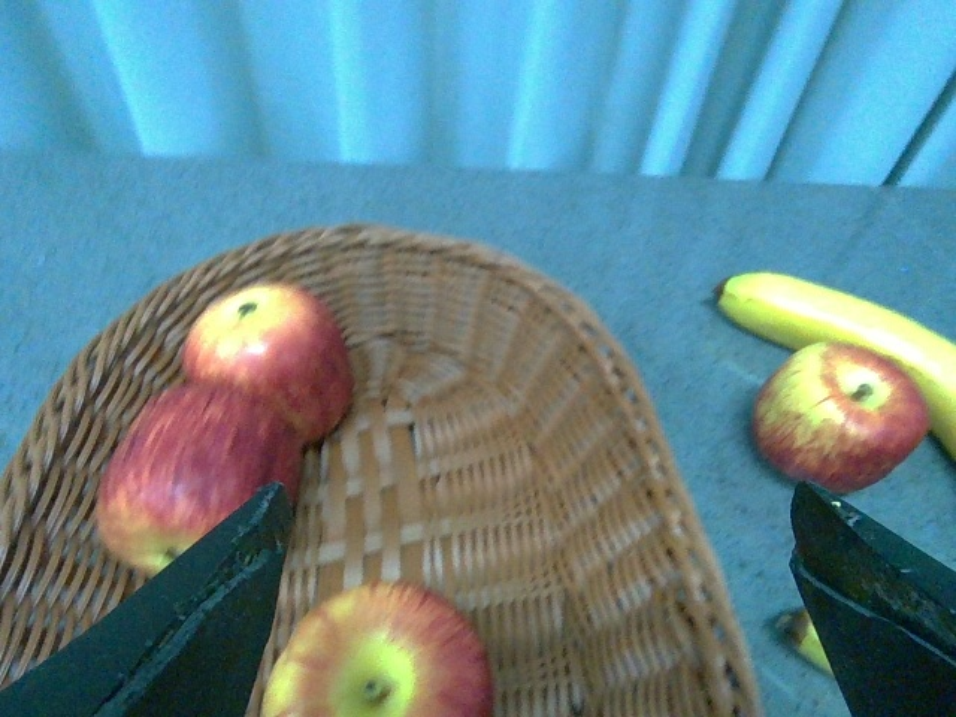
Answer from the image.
Estimate the loose apple's real width, not how big it looks in the image. In centimeters, please. Tell me briefly.
The loose apple: about 7.2cm.
